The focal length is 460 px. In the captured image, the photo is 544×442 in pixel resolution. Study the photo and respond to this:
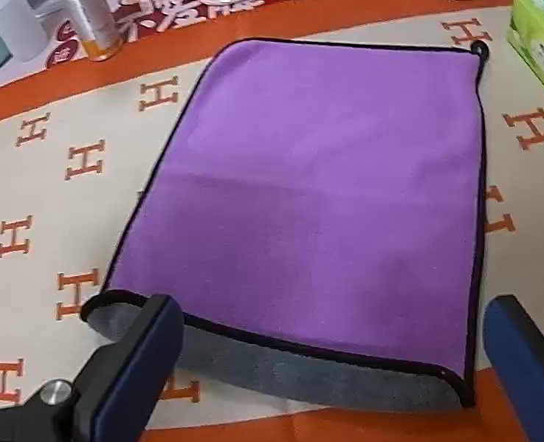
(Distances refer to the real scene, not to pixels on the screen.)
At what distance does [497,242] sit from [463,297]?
0.184 ft

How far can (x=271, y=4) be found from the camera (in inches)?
20.20

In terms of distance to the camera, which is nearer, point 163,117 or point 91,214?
point 91,214

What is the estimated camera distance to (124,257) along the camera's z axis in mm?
374

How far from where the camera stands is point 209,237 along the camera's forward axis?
0.367 metres

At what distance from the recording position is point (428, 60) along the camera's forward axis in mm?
410

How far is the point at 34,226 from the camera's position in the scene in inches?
16.44

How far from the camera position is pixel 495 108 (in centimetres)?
37.7

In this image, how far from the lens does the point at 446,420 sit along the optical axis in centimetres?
26.7

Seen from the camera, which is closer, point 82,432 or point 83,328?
point 82,432

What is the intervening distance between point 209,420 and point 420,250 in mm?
199

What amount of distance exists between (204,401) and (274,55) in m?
0.342

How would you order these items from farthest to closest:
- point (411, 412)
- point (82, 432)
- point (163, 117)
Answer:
point (163, 117), point (411, 412), point (82, 432)

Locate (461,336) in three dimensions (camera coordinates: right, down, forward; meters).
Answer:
(0.130, 0.083, 0.289)

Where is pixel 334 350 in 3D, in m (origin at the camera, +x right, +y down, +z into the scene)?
(0.042, 0.091, 0.305)

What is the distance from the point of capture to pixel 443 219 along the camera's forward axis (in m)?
0.333

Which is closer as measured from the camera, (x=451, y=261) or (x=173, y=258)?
(x=451, y=261)

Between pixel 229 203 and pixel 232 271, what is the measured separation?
0.062m

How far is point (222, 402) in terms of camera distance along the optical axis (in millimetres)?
306

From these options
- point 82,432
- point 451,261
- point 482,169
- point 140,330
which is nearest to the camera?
point 82,432

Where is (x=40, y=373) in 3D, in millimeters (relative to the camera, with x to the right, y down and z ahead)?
(-204, 135, 341)

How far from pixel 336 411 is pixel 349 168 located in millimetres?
195

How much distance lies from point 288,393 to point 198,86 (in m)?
0.313
